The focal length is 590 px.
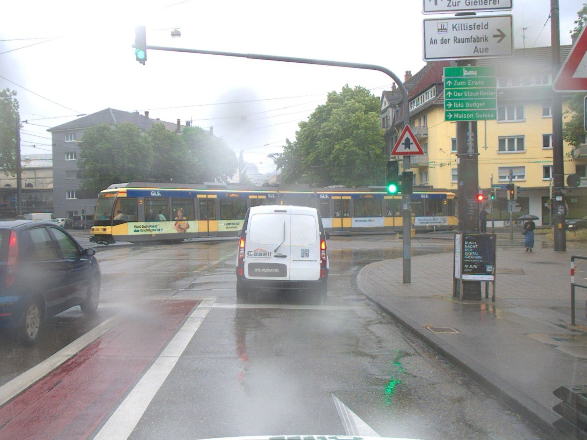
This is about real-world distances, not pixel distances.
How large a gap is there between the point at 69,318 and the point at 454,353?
14.6 feet

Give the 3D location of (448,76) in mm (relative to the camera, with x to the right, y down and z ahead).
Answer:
(3020, -2649, 11529)

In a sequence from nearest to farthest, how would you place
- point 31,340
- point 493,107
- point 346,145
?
point 31,340
point 493,107
point 346,145

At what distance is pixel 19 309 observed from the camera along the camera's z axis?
6.72 m

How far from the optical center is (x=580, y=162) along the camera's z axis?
54.6 m

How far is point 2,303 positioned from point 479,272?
8.55 metres

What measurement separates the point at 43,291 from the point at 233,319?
396 cm

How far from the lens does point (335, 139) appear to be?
63.9 meters

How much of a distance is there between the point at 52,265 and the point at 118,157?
237 ft

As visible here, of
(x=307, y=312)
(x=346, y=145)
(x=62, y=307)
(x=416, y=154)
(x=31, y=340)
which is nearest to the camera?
(x=31, y=340)

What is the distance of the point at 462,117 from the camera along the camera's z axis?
11.5 m

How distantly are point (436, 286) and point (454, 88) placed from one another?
474 cm

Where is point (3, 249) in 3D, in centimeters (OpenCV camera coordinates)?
(-328, 32, 666)

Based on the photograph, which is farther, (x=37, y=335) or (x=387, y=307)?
(x=387, y=307)

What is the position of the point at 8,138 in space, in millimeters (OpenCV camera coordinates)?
(-35871, -9751, 74174)

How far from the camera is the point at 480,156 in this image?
11.7m

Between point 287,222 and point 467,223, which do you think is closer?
point 287,222

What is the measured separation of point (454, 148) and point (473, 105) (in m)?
0.85

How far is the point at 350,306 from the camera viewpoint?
1063 centimetres

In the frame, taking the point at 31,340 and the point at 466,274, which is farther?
the point at 466,274

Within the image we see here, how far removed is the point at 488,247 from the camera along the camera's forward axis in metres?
11.6

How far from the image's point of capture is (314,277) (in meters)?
10.7

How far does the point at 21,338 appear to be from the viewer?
22.0 ft
